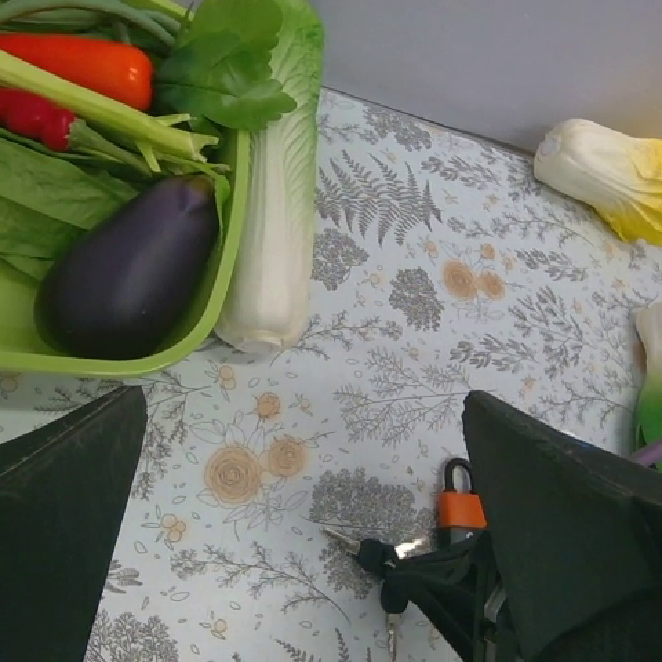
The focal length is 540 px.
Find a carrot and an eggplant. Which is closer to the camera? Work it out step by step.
Carrot: at (115, 69), depth: about 34.0 cm
Eggplant: at (112, 299), depth: about 30.2 cm
Compare the depths: 30.2 < 34.0
Closer to the camera: eggplant
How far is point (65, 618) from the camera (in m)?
0.104
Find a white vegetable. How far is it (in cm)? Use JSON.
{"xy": [265, 313], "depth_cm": 34.5}
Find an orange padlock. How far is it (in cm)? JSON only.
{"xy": [461, 513], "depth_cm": 41.1}
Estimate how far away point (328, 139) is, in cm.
50.6
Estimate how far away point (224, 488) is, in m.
0.363
